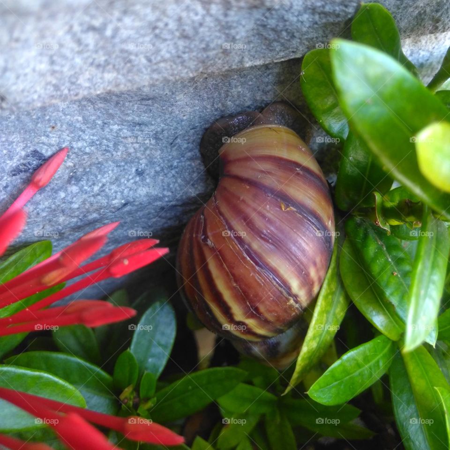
How wide should I open the fingers to get around the snail shell at 258,239?

33 mm

Work out how far the snail shell at 258,239 is from the camera's viewpoint.

150 mm

How much does the green leaf at 322,322 measure along its longest side?

36 mm

